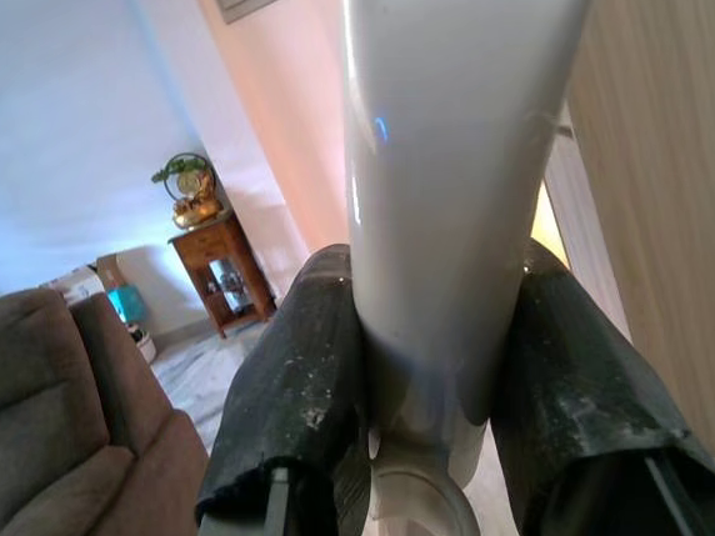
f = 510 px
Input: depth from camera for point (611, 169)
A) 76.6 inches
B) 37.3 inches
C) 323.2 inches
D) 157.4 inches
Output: B) 37.3 inches
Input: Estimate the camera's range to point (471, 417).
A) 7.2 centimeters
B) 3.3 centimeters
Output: A) 7.2 centimeters
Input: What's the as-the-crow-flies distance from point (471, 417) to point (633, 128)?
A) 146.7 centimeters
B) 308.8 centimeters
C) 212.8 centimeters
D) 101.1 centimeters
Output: D) 101.1 centimeters
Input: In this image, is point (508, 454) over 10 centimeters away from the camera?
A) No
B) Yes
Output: A) No
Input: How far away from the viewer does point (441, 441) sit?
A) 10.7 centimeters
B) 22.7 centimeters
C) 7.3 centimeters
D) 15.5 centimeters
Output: C) 7.3 centimeters
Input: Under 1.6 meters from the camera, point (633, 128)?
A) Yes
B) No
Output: A) Yes
